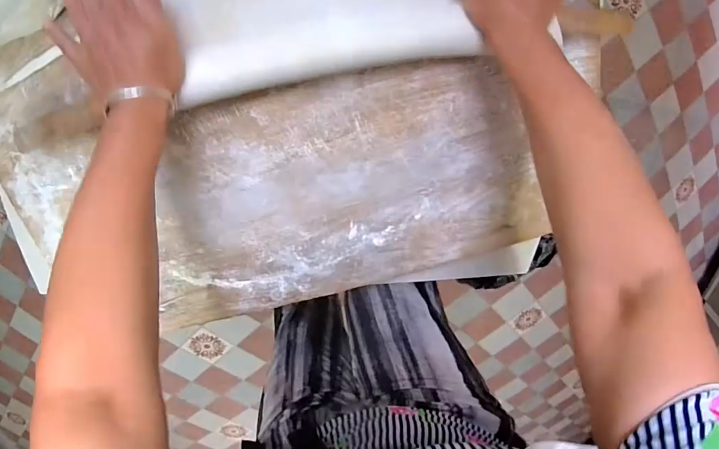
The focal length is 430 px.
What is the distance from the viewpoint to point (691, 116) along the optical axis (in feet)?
3.841

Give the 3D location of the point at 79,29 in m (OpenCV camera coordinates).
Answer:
(-0.231, -0.164, 0.270)

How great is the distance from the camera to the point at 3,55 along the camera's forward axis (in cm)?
30.5

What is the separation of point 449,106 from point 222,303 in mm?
372

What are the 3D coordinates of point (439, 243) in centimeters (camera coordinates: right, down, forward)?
(10.2, 2.4, 54.0)

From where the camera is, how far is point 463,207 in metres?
0.514

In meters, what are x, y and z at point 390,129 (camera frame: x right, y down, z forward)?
(0.033, -0.101, 0.443)

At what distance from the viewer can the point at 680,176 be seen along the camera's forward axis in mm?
1325

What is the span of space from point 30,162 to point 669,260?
1.991 feet

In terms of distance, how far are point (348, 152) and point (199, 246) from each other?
0.207m

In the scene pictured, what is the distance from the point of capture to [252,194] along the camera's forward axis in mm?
458

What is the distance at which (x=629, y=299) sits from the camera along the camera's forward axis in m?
0.229

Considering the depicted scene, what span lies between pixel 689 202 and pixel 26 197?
207.5cm

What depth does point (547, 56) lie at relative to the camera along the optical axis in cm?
29.7

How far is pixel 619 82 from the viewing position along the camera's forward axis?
3.478 feet

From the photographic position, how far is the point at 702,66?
105.4 centimetres

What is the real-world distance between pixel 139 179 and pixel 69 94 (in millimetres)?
188
